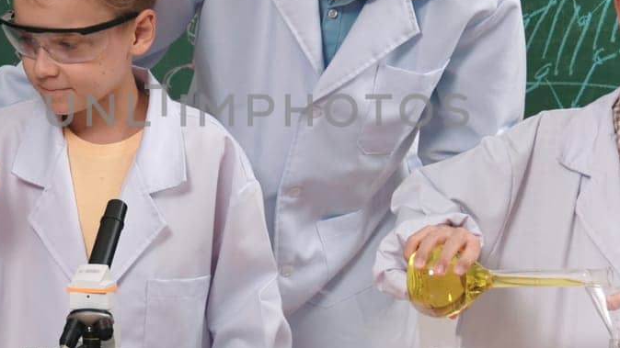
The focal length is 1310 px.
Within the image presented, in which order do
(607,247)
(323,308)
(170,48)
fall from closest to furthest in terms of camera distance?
(607,247), (323,308), (170,48)

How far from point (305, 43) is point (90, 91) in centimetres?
45

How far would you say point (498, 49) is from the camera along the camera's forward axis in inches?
98.1

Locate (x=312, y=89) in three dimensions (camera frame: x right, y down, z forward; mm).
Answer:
(4, -157, 2419)

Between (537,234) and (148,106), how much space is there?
69cm

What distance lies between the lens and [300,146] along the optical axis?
2.44 metres

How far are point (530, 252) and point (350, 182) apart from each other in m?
0.44

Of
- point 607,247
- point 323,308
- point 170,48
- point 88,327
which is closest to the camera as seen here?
point 88,327

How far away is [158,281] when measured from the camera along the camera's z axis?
84.8 inches

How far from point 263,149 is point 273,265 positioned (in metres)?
0.33

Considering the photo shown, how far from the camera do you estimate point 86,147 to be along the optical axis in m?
2.24

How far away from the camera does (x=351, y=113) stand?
2.41m

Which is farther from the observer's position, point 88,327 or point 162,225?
point 162,225

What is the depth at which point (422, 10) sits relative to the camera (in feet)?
7.92

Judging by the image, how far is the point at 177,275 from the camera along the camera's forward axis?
7.13 feet

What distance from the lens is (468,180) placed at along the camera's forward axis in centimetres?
219

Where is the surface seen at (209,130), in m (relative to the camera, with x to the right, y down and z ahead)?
(-0.17, -0.07, 2.25)

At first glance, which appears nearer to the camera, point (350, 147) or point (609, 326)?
point (609, 326)

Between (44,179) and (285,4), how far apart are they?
56 cm

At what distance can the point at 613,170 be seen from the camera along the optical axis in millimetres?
2127

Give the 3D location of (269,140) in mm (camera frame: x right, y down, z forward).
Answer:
(-77, -63, 2468)

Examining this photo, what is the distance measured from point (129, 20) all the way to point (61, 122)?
0.73ft
